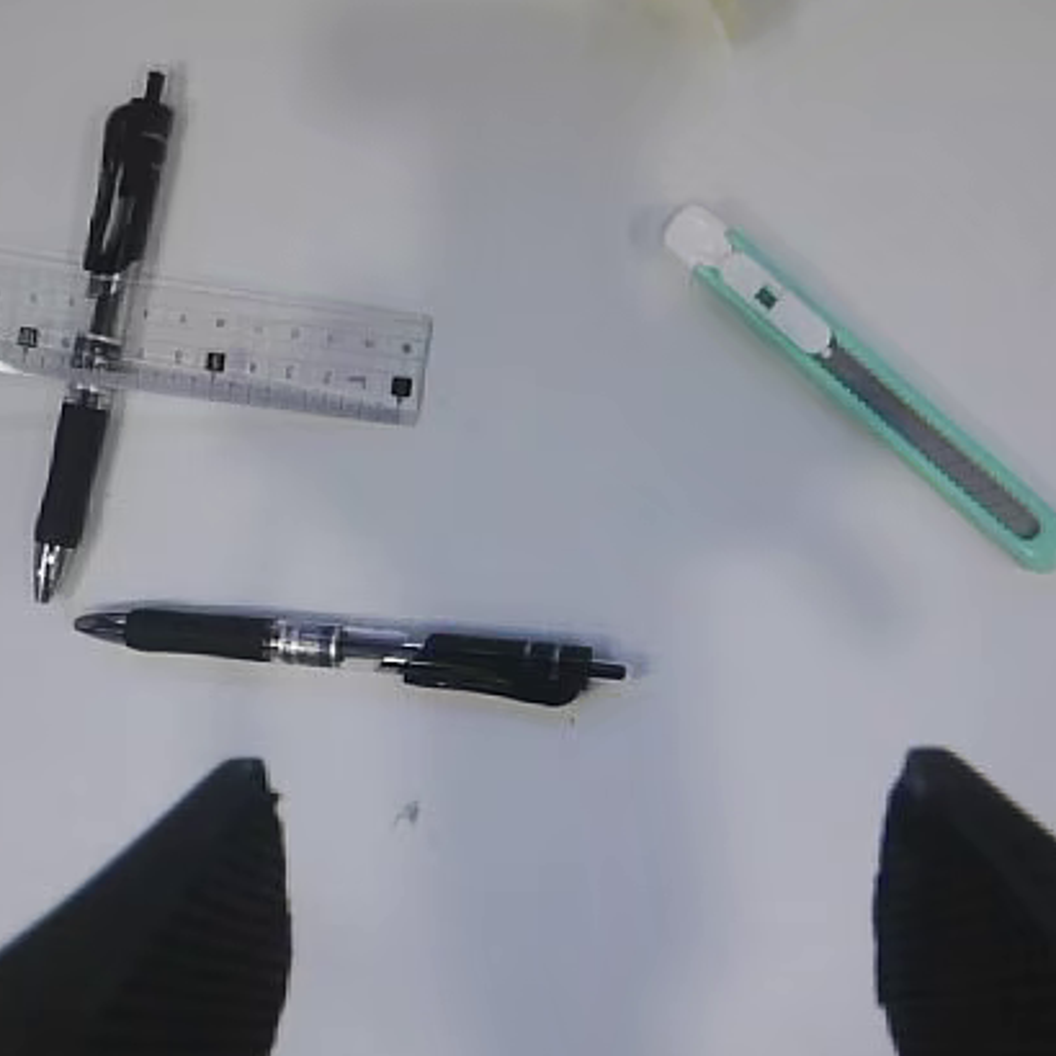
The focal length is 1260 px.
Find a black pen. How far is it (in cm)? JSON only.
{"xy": [531, 670], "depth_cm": 31.9}
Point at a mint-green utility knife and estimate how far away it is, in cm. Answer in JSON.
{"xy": [995, 498], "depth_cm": 30.9}
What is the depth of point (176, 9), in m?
0.35
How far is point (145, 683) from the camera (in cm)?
34.2
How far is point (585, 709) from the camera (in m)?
0.33
